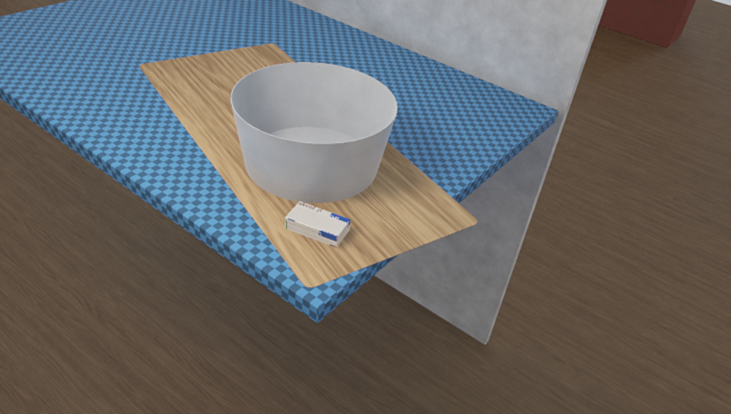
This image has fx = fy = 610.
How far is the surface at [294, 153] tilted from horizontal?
81 deg
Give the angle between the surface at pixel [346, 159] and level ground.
81 deg
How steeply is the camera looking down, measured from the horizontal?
38 deg
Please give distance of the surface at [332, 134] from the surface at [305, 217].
10.1 in
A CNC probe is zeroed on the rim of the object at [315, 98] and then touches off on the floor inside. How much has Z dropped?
4.5 in
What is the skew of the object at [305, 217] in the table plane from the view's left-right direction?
23 deg
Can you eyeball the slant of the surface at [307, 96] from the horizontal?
81 deg
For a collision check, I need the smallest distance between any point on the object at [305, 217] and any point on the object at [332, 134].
0.8 in
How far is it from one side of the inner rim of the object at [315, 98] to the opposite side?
9.8 in
